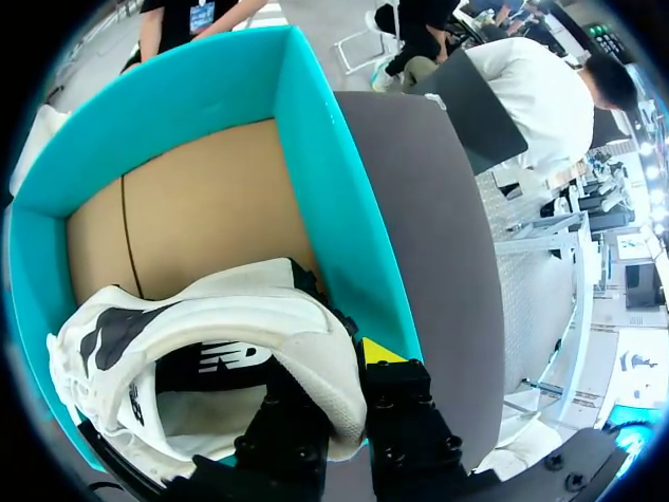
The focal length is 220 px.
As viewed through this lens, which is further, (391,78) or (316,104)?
(391,78)

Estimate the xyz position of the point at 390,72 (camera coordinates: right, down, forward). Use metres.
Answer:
(0.341, -1.181, 1.080)

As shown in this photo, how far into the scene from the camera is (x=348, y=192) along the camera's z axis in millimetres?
120

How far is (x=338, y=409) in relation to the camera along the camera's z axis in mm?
60

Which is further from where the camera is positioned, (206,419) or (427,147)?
(427,147)

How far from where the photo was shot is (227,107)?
0.175 metres

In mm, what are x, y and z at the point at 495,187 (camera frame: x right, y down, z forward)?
(1385, -571, 1514)

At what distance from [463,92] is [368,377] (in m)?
0.738

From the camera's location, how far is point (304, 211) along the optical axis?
22.1 cm

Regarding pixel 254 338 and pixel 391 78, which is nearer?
pixel 254 338

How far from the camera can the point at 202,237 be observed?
0.202 meters

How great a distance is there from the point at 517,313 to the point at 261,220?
230.5cm

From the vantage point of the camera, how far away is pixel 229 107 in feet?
0.582

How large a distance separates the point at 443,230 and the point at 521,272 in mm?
2054

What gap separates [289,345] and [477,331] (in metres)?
0.373

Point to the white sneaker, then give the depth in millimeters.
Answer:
[208,327], 70 millimeters

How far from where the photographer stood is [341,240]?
15.1 centimetres

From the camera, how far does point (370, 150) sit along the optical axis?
27.6cm
